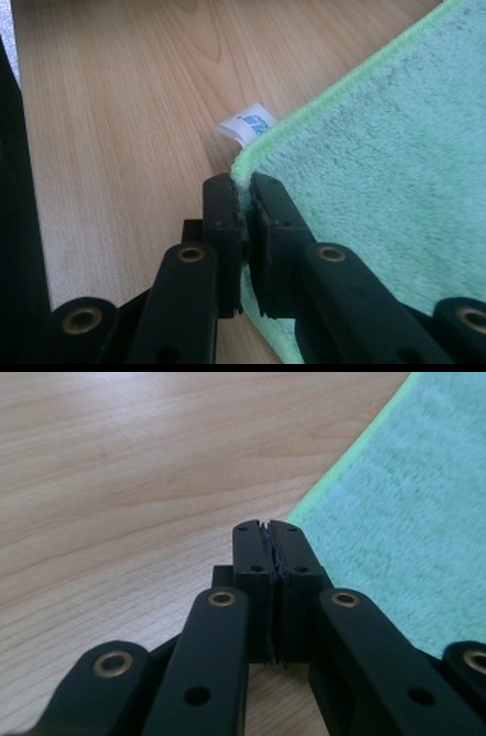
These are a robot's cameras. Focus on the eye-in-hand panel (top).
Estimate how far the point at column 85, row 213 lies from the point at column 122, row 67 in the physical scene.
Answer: It comes to 8.2 cm.
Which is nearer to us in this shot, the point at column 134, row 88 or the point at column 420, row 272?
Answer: Pretty sure it's the point at column 420, row 272.
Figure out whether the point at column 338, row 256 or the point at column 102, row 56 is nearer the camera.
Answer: The point at column 338, row 256 is closer.
